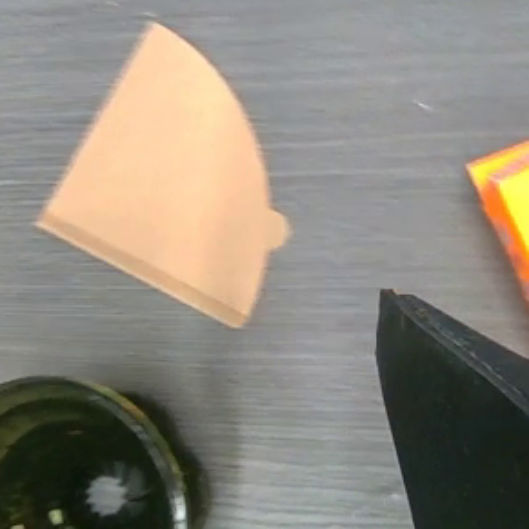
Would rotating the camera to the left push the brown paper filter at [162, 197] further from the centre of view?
no
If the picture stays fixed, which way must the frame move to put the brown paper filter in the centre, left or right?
left
